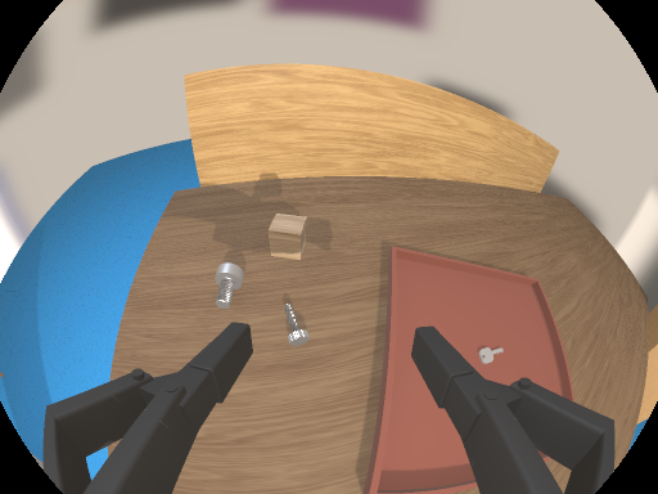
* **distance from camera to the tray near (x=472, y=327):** 216 millimetres
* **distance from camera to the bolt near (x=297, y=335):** 185 millimetres
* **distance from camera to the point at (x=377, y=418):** 149 millimetres
